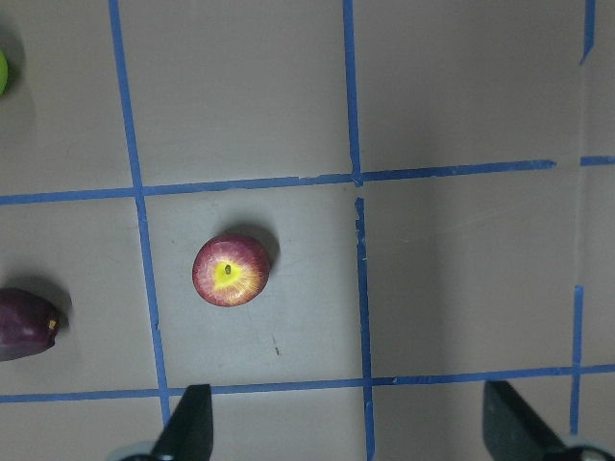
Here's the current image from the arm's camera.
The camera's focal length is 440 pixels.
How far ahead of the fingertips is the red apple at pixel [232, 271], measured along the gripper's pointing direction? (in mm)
280

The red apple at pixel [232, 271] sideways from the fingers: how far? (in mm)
90 left

